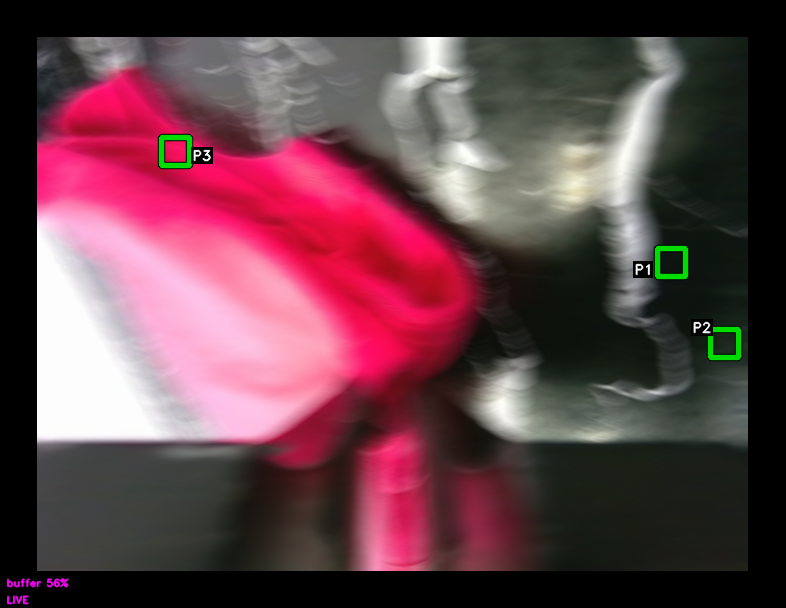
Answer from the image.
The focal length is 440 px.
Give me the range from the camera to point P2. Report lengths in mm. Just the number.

85

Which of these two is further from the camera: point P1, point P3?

point P3

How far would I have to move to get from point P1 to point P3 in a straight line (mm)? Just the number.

193

